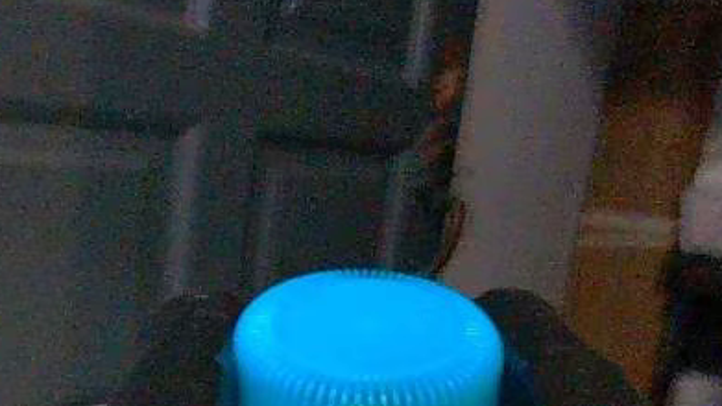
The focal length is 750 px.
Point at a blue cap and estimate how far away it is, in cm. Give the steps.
Position in the image: (368, 370)
Edges: (239, 395), (495, 395)
Size in pixels = 495 − 239 = 256 px
Real size ≈ 2.6 cm
Distance = focal length × real size / size in pixels = 750 × 2.6 / 256 = 7.6 cm
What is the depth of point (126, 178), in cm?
57.3
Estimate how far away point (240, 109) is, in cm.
64.3
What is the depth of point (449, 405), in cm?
7.1
